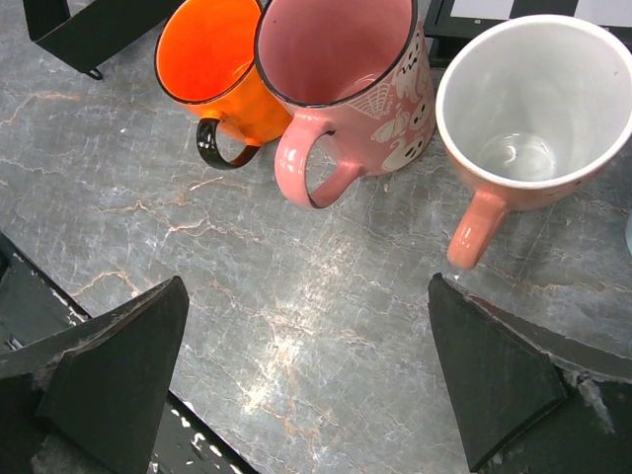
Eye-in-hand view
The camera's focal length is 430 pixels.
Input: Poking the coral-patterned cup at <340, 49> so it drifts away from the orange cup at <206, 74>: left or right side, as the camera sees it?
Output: Left
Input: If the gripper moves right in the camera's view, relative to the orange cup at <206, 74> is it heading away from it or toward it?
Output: Away from it
